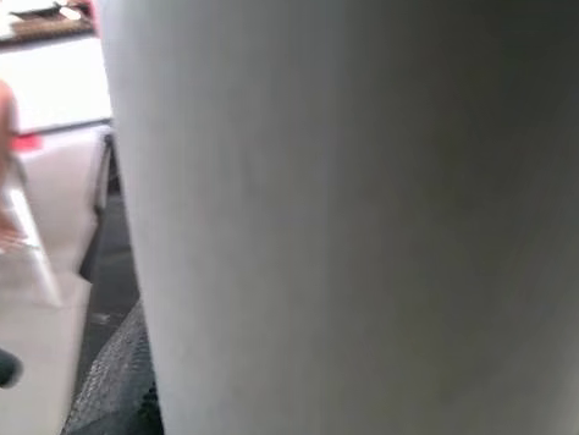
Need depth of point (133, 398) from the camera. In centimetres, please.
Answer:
6.3 cm
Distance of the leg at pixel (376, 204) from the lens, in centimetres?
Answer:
4.7 cm
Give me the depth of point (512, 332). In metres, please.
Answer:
0.053 m
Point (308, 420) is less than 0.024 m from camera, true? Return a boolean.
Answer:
false
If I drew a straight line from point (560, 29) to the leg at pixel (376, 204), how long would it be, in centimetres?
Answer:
2.1 cm
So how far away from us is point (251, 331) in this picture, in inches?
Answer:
2.2 in
